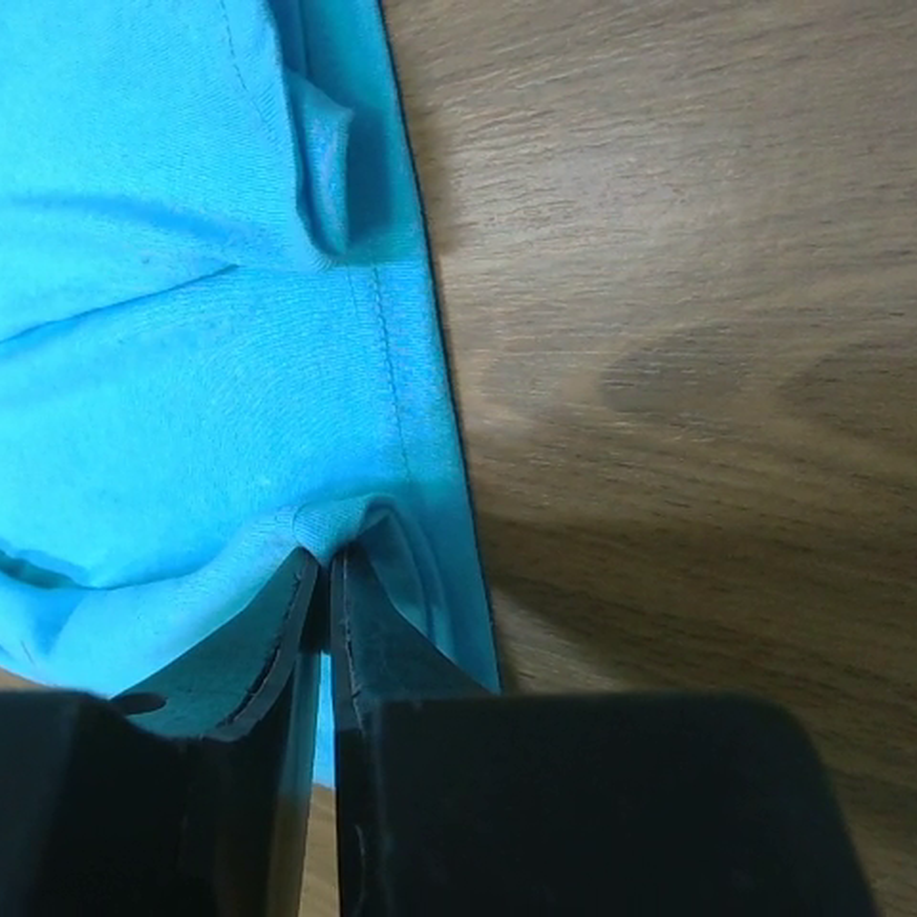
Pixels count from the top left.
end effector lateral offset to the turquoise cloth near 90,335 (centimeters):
6.8 left
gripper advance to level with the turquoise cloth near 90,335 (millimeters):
83
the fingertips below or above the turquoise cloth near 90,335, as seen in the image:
below
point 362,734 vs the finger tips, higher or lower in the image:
lower
